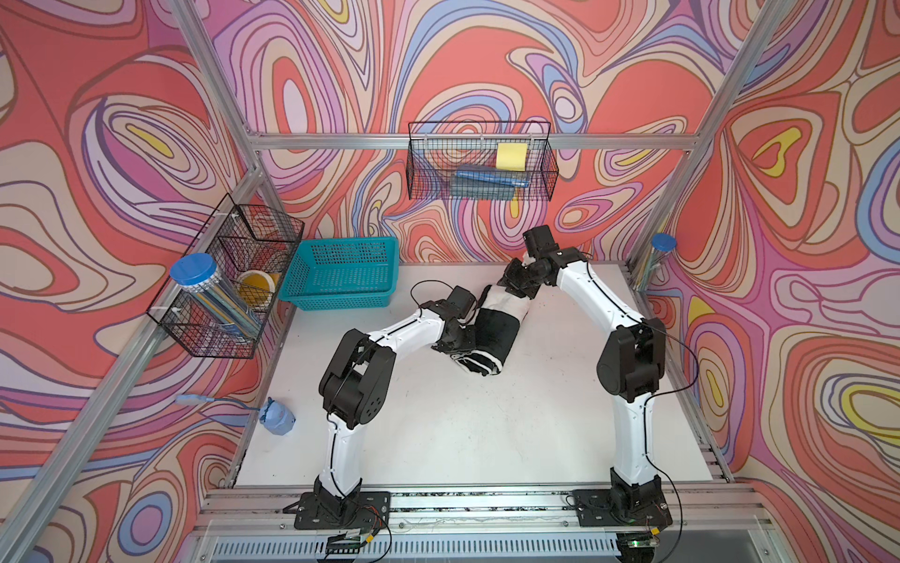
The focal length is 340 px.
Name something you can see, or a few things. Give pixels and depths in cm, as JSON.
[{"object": "aluminium front rail", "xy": [544, 519], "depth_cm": 74.1}, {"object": "teal plastic basket", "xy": [361, 277], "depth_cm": 119.4}]
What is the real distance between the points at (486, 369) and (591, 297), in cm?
37.9
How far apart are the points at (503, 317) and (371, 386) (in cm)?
53.7
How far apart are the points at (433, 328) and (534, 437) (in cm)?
43.2
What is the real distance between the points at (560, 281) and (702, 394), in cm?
60.0
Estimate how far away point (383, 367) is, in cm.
52.1
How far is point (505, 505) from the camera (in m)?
0.77
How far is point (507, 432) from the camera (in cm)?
86.1
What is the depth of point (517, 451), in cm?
83.4
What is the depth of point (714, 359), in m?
0.88
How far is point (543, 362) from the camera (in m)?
0.99
